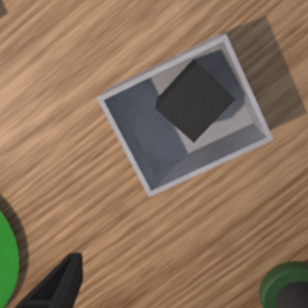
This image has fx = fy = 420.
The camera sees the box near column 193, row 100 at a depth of 42.4 centimetres.
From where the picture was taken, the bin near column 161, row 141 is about 51.1 centimetres away.
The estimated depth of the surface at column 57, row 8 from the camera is 47.5 centimetres.
